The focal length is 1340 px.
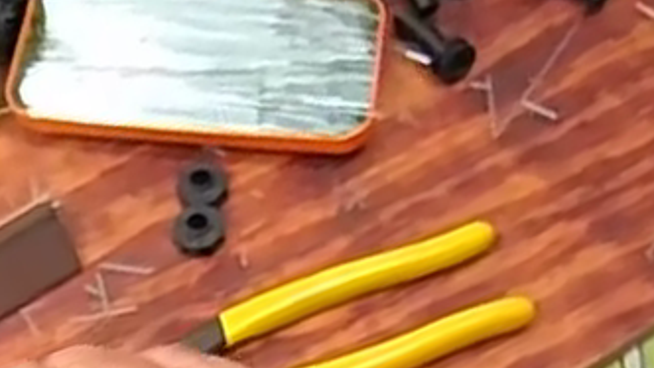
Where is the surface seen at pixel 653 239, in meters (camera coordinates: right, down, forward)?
(0.123, 0.021, 0.507)

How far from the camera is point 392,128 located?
53.6 cm

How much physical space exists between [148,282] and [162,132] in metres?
0.065

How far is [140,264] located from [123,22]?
108 millimetres

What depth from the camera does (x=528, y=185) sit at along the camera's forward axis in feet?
1.707

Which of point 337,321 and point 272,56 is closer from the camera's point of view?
point 337,321

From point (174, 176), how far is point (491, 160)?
125 mm

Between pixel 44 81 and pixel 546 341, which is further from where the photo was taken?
pixel 44 81

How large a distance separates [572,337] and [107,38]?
0.223m

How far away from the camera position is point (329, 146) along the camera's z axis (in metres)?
0.518

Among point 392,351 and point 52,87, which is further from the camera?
point 52,87

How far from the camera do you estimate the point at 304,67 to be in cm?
53.2

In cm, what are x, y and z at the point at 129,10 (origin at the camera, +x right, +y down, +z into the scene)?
(-8.2, -7.2, 55.6)

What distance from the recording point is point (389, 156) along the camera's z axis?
528mm

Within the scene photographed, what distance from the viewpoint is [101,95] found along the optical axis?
1.761ft

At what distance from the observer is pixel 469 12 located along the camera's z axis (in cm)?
57.0

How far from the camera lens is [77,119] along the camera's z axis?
0.531 meters

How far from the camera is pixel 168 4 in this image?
556 millimetres

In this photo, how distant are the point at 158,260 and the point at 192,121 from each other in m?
0.059

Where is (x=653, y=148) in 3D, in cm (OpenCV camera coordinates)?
(12.9, -1.4, 53.1)

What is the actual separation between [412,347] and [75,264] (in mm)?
129
